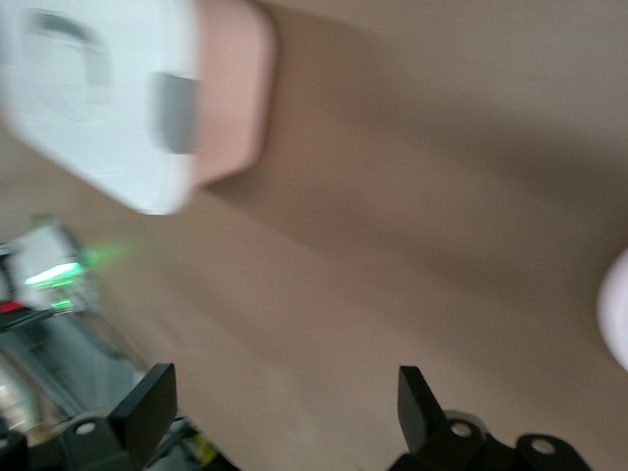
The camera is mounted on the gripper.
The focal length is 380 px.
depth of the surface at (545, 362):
15 inches
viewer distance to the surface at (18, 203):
36 inches
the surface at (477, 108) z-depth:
13 inches
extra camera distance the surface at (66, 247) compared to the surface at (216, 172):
17 inches
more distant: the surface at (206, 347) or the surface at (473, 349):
The surface at (206, 347)
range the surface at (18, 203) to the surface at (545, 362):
44 inches
